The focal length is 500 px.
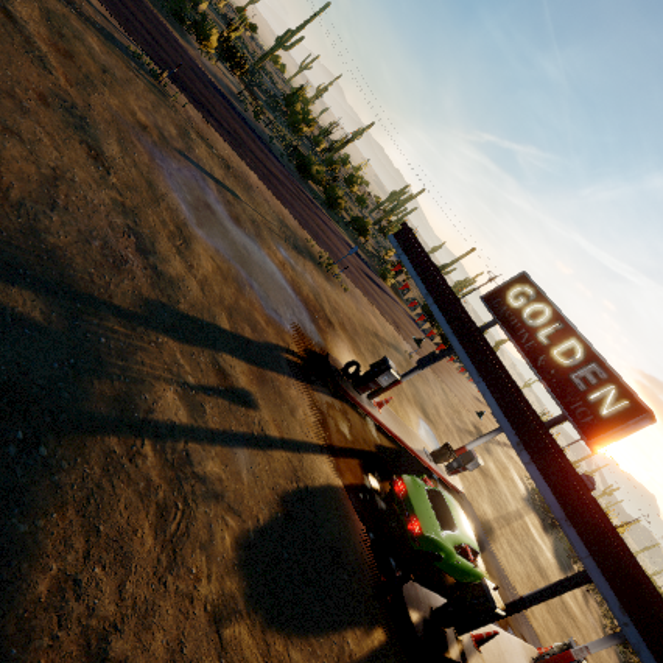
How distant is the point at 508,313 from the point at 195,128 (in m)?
13.3

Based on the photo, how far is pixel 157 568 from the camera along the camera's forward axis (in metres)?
6.52

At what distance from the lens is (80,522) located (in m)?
5.86

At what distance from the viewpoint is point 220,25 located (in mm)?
46657

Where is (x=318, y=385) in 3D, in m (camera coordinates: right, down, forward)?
(-0.45, 1.54, 15.31)

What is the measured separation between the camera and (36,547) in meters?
5.25

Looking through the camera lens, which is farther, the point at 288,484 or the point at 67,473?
the point at 288,484

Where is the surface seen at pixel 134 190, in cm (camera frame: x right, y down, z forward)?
(-480, -345, 1145)

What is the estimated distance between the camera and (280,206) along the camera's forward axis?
78.3ft

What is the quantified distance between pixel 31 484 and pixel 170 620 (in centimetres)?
236

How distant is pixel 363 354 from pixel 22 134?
16192 mm

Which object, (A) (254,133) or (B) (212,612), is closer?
(B) (212,612)

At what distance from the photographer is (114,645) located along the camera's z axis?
17.9ft

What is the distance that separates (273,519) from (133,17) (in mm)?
20913

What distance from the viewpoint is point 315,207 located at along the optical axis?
32626 millimetres

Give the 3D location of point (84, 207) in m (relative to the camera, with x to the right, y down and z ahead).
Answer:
(-4.85, -2.44, 9.17)

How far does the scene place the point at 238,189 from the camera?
19.3m

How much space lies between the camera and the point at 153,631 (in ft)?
19.6

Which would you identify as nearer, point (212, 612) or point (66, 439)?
point (66, 439)

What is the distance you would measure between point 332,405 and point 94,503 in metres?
9.72

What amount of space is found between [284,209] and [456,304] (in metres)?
12.9

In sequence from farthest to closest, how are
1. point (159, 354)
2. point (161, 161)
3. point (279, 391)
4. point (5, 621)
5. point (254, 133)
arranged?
point (254, 133) > point (161, 161) > point (279, 391) > point (159, 354) > point (5, 621)

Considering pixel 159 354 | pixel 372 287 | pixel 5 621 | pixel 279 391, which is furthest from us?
pixel 372 287
